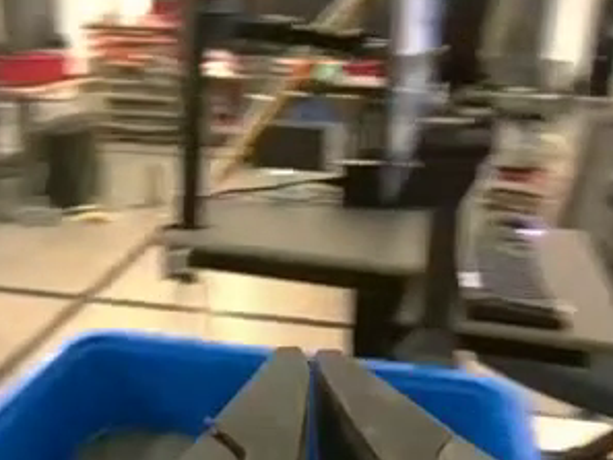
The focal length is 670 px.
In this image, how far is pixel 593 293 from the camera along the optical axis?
4.009 feet

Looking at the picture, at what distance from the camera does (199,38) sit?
1155 millimetres

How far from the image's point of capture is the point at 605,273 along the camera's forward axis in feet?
4.358

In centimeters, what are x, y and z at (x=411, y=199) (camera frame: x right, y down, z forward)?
(21.0, -6.1, 139.2)

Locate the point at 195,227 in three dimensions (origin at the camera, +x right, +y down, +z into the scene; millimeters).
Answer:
(-213, -3, 1258)

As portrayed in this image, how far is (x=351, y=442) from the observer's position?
7.9cm

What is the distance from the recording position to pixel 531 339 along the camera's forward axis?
1.055 meters

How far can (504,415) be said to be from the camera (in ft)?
1.790

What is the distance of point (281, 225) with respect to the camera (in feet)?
4.197

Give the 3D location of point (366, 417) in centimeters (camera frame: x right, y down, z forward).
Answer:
(0.7, 2.2, 7.9)

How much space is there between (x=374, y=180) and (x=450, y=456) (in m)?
1.327

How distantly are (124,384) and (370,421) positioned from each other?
2.016 feet

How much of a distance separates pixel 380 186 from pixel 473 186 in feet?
2.177

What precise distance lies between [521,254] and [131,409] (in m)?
0.953

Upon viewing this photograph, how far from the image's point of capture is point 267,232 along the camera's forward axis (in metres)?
1.238

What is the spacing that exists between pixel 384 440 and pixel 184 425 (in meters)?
0.616

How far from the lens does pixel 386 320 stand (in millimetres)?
1115

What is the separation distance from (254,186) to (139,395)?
3.040 ft
